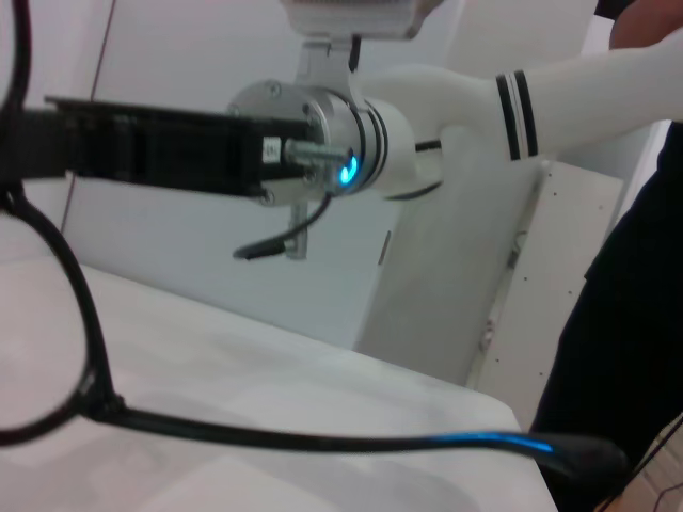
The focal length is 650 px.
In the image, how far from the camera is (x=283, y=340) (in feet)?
2.45

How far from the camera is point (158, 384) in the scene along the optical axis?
1.748ft

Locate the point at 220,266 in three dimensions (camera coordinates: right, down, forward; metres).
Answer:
(-0.138, 0.009, 0.786)

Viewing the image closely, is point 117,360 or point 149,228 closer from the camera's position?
point 117,360

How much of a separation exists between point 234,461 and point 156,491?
0.233ft

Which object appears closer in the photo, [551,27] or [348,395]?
[348,395]

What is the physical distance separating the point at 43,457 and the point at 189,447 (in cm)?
9.5

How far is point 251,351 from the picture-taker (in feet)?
2.22

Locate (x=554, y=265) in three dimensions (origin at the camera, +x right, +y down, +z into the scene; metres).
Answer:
(0.591, 0.016, 1.756)

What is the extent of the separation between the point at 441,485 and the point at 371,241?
33.3cm

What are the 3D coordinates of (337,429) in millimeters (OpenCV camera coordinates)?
(3, 144, 549)

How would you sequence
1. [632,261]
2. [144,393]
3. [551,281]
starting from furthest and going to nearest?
[551,281]
[632,261]
[144,393]

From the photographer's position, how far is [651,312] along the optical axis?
917 millimetres

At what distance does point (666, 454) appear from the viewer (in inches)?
78.07

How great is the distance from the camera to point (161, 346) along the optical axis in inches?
24.31

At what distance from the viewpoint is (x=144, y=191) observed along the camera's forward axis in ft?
2.59

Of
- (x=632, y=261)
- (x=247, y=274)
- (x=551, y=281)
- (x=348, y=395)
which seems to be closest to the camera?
(x=348, y=395)

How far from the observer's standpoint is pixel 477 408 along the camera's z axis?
716 mm

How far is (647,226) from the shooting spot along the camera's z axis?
92.4 centimetres

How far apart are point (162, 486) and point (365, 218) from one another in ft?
1.44

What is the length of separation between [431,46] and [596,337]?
54.2cm

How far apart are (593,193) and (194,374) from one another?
1.44 metres

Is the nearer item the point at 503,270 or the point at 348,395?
the point at 348,395
